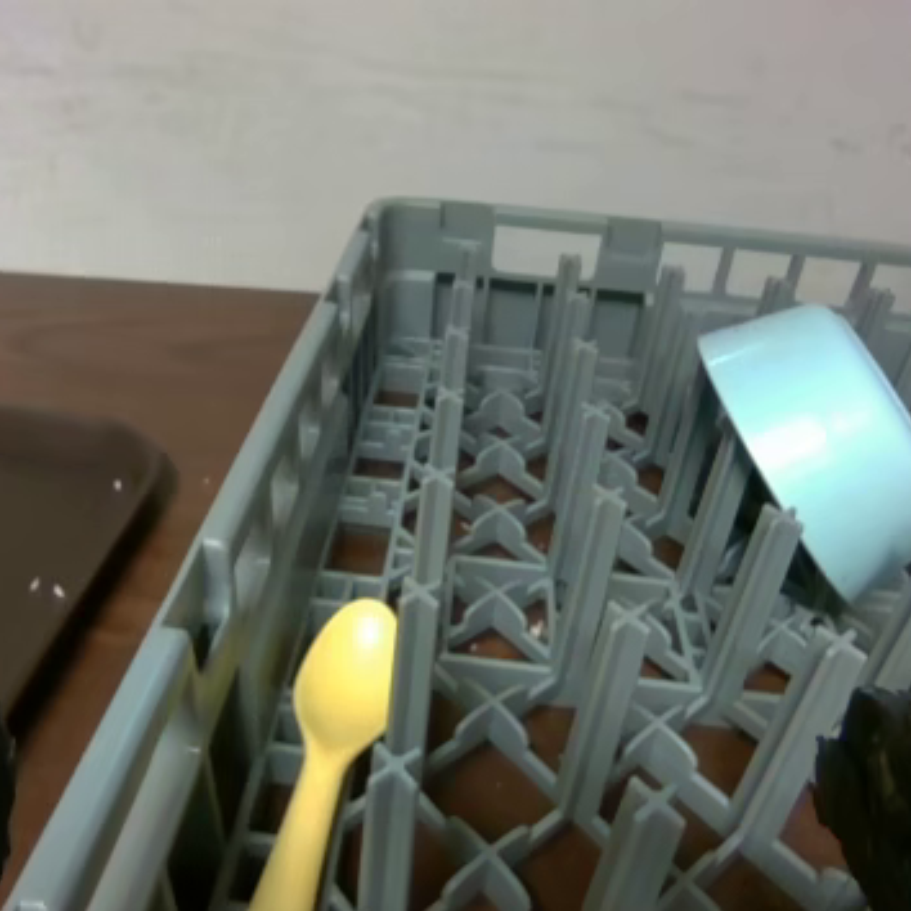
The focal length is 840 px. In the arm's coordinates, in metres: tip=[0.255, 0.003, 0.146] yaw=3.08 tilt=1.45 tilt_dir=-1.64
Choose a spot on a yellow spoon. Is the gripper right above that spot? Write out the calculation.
Yellow spoon: pixel (343, 685)
Where the gripper would land: below the image
Error right in the image ~ -0.015 m
Error up in the image ~ 0.117 m
Image right, in the arm's axes = (cos(yaw), sin(yaw)) = (cos(3.08), sin(3.08)) = (-0.998, 0.062)
Image up, in the arm's axes = (-sin(yaw), cos(yaw)) = (-0.062, -0.998)
Move = error right * image right + error up * image up = -0.015 * (-0.998, 0.062) + 0.117 * (-0.062, -0.998) = (0.008, -0.118) m
Goal = tip + move = (0.255, 0.003) + (0.008, -0.118) = (0.263, -0.115) m
Distance to move = sqrt(0.008**2 + (-0.118)**2) = 0.118 m
Lined up (within 0.02 m)? 0.118 >= 0.02, so no
